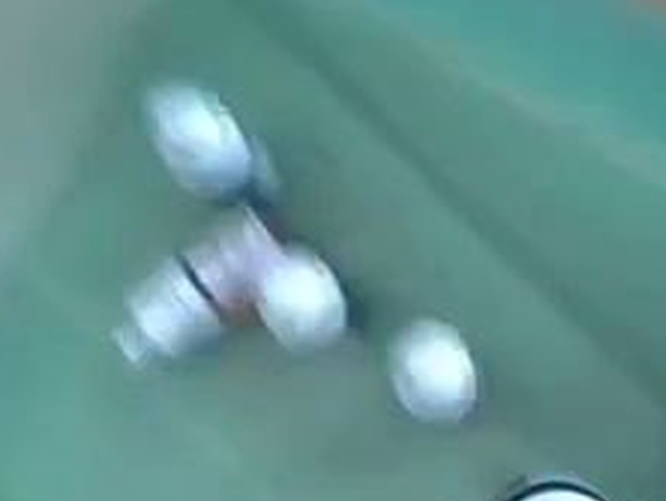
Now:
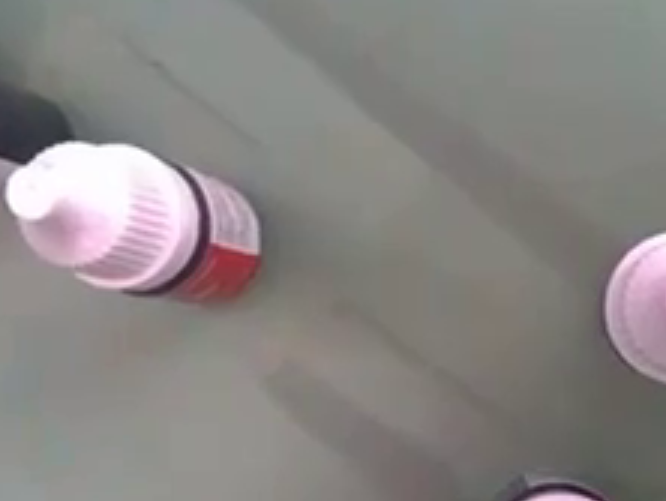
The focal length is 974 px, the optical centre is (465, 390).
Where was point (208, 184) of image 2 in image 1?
[473, 353]
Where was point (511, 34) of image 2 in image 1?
[649, 270]
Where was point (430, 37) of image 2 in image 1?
[599, 268]
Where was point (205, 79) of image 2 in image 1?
[455, 281]
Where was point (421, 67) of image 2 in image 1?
[592, 285]
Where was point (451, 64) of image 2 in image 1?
[611, 285]
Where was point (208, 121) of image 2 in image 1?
[455, 307]
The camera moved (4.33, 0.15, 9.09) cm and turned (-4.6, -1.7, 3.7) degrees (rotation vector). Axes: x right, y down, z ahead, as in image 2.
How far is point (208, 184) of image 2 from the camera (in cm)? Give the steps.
In image 1: (473, 353)
Lens distortion: small
Without the rotation = (473, 353) rotated by (4.6, 1.7, -3.7) degrees = (497, 273)
Parallax in x = 497 - 208 = 289 px
Pixels from centre = 497 - 465 = 32 px
Depth = (focal length * move right - pixels from centre * move ahead) / parallax = (974 * 4.33 - 32 * 9.09) / 289 = (4217.42 - 290.88) / 289 = 3926.54 / 289 = 13.6 cm
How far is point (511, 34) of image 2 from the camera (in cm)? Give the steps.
In image 1: (649, 270)
Lens distortion: small
Without the rotation = (649, 270) rotated by (4.6, 1.7, -3.7) degrees = (671, 176)
Parallax in x = 671 - 511 = 160 px
Pixels from centre = 671 - 465 = 206 px
Depth = (focal length * move right - pixels from centre * move ahead) / parallax = (974 * 4.33 - 206 * 9.09) / 160 = (4217.42 - 1872.54) / 160 = 2344.88 / 160 = 14.7 cm
